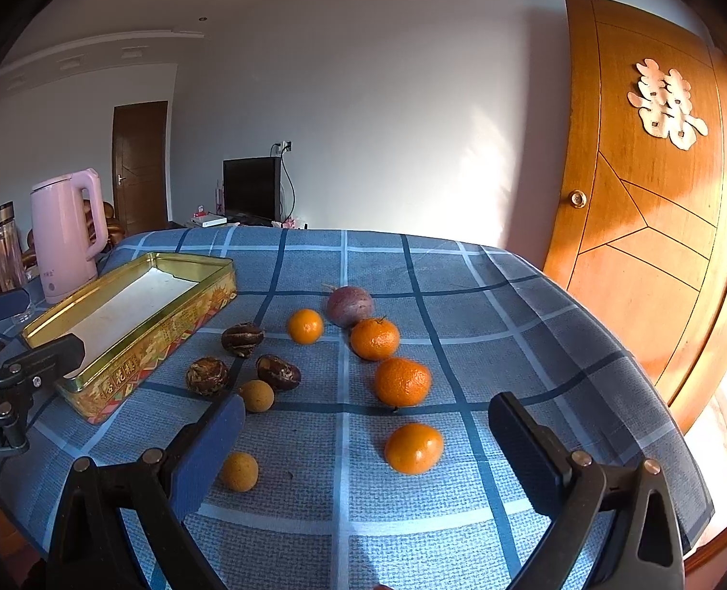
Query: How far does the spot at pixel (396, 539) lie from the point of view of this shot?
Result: 0.129 metres
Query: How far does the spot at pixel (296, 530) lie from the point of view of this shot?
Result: 0.130 metres
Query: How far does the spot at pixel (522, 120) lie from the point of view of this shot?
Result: 0.920 metres
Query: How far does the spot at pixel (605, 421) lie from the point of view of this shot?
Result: 0.175 metres
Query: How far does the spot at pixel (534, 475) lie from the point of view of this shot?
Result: 0.063 metres
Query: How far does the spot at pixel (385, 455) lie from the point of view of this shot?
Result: 0.176 metres
